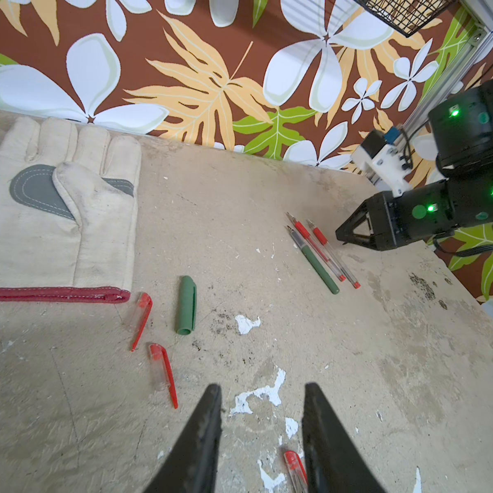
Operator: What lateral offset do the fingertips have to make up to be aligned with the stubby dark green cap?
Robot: 0.073 m left
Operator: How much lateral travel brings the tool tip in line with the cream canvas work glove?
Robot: 0.206 m left
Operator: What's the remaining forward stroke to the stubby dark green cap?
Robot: About 0.151 m
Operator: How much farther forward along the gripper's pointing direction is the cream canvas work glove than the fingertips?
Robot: About 0.176 m
